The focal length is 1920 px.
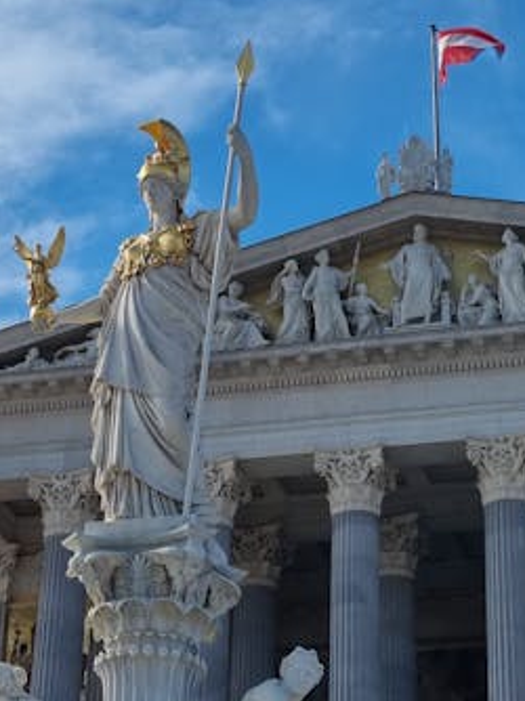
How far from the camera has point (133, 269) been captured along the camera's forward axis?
14317 mm

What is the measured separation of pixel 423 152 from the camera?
40.8 m

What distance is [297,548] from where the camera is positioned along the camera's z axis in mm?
43021

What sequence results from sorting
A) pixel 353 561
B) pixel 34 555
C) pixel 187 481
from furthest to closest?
pixel 34 555, pixel 353 561, pixel 187 481

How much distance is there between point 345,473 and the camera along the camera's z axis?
36547 mm

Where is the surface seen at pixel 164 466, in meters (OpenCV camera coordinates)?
(-0.70, 0.83, 13.79)

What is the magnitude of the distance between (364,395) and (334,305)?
1.96 meters

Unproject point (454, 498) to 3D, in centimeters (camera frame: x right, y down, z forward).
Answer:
(401, 308, 4047)

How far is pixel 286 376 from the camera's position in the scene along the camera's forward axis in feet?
124

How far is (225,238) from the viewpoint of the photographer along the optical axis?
14254mm

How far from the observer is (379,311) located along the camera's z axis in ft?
125

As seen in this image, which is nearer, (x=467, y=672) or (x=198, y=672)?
(x=198, y=672)

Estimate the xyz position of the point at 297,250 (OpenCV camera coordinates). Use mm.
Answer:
(705, -2027, 39006)

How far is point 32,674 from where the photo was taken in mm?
38682

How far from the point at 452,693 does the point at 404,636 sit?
570 cm

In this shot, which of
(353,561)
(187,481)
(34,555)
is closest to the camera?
(187,481)

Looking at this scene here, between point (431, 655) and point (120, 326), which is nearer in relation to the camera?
point (120, 326)

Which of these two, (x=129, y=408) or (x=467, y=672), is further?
(x=467, y=672)

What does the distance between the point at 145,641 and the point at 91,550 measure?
71 cm

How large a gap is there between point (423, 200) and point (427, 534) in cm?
779

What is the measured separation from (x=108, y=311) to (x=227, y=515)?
74.0 feet

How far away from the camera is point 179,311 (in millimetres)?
14165

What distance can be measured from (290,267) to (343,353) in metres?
2.47
